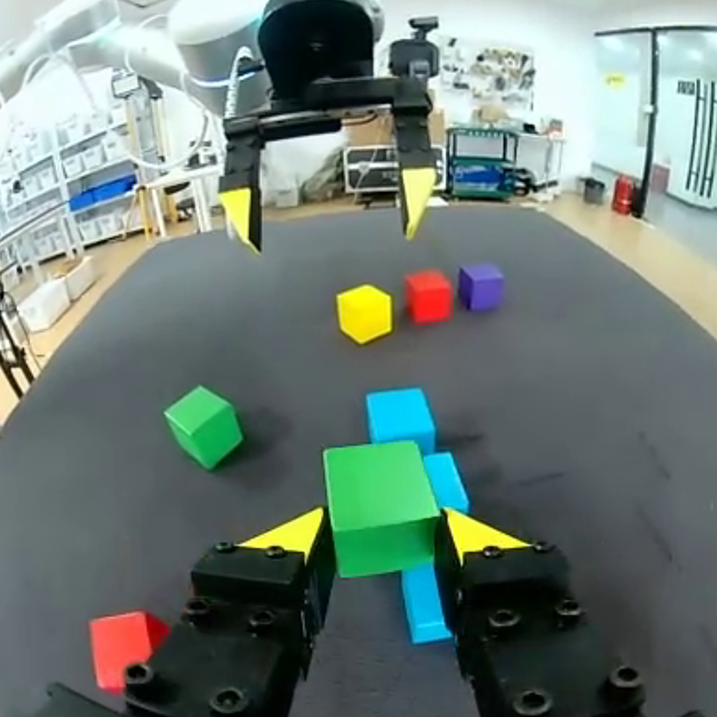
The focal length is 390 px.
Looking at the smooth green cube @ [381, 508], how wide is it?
2.8 cm.
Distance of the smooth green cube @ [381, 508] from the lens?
9.5 cm.
